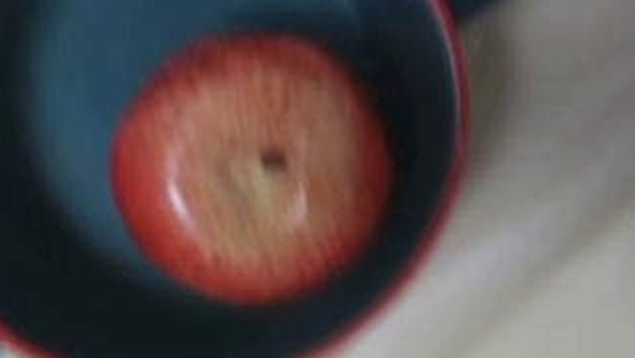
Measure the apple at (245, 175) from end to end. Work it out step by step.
Real span ≈ 7.1 cm
Edges: (156, 265), (349, 72)
Apparent span = √((349 - 156)² + (265 - 72)²) = 273 px
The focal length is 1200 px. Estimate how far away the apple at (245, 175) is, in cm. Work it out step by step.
Depth = focal length × real span / apparent span = 1200 × 7.1 / 273 = 31.2 cm
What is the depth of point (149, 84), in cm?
31.8
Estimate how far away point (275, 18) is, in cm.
36.9
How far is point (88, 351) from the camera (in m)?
0.330
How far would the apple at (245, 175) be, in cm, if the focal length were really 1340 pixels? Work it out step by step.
Depth = focal length × real span / apparent span = 1340 × 7.1 / 273 = 34.8 cm
